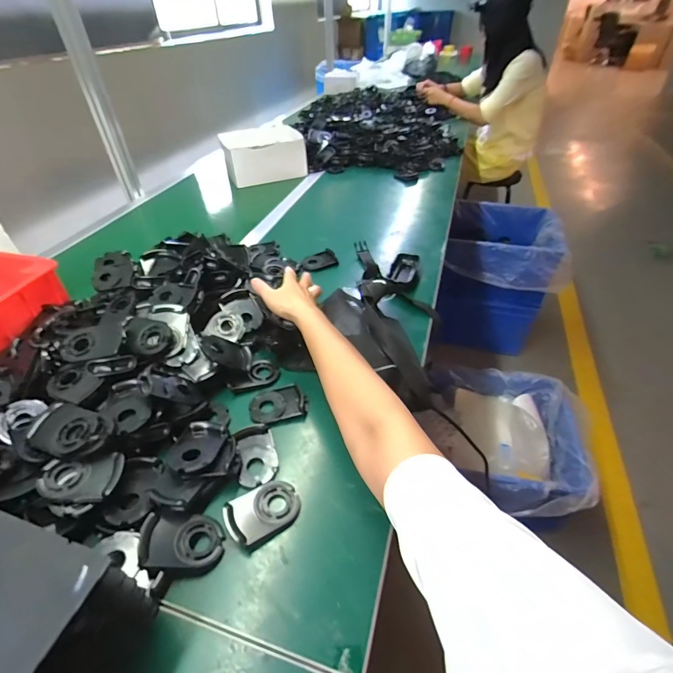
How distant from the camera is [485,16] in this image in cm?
150.9

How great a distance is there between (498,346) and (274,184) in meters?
1.255

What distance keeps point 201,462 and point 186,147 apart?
225.1cm

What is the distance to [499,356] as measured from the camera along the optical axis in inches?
72.22

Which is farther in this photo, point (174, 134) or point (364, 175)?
point (174, 134)

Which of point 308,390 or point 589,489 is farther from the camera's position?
point 589,489

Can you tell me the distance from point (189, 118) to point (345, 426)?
2.377 meters

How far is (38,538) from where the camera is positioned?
292 millimetres

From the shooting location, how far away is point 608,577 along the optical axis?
3.342ft

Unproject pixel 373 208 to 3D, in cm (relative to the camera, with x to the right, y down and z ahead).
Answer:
(12.6, -43.3, 126.0)

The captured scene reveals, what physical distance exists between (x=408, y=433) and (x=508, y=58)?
207.5 cm

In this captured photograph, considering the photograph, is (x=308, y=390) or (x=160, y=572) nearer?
(x=160, y=572)

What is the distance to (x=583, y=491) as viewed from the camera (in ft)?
3.214

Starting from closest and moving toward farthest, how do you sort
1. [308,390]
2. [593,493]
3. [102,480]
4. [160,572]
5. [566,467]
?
1. [160,572]
2. [102,480]
3. [308,390]
4. [593,493]
5. [566,467]

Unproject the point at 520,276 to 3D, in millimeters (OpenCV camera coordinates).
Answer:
(695, -227, 1413)

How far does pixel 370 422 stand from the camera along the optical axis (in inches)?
14.20

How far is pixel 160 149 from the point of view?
6.796 ft

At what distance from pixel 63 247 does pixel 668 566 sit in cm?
220.5

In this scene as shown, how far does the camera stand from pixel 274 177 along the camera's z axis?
46.89 inches

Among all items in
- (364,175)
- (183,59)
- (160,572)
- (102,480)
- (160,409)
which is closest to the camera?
(160,572)

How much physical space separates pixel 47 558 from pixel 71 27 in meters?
1.132

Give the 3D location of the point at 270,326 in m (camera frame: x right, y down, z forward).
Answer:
(-0.116, -0.018, 0.654)

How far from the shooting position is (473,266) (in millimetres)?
1508
